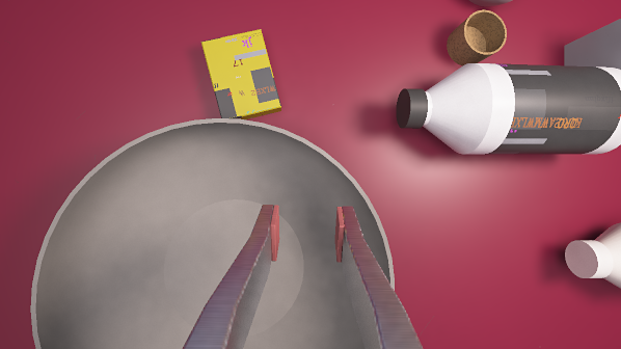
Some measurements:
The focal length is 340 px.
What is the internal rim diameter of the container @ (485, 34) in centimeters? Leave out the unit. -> 3
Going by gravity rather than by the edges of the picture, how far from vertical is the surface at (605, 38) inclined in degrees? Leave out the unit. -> 0
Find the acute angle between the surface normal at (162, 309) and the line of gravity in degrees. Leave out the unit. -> 27
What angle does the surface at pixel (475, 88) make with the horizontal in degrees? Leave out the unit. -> 38
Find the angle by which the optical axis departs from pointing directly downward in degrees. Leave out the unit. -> 6
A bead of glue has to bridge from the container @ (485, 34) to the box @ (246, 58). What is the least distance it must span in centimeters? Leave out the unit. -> 16
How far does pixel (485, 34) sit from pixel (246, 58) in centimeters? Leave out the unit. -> 21
